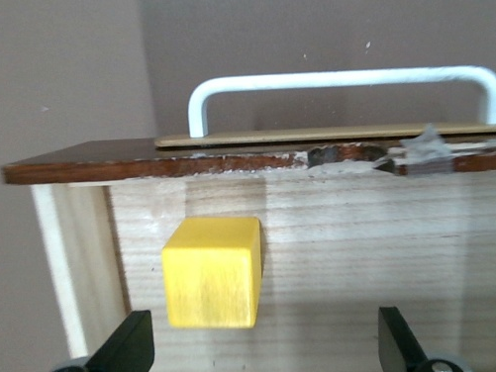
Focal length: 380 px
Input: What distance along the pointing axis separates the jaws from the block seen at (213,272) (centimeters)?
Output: About 2.8 cm
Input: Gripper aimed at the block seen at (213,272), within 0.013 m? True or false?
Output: False
